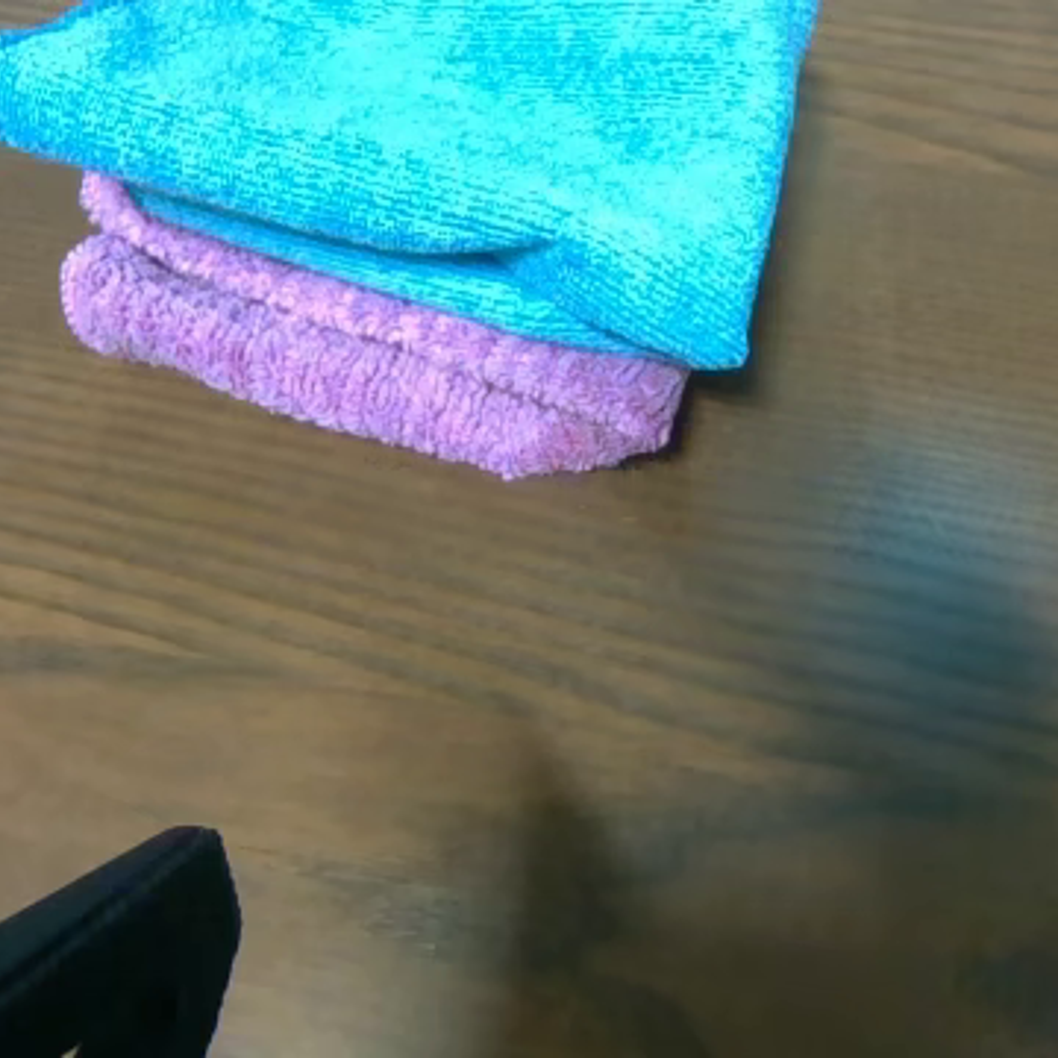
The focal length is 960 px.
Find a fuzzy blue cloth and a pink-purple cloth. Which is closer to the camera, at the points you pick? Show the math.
Fuzzy blue cloth: pixel (492, 157), depth ≈ 18.2 cm
Pink-purple cloth: pixel (395, 371), depth ≈ 21.5 cm
Depths: 18.2 < 21.5
Closer: fuzzy blue cloth
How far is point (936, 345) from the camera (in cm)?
23.9
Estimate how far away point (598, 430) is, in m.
0.204
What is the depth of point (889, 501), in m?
0.216
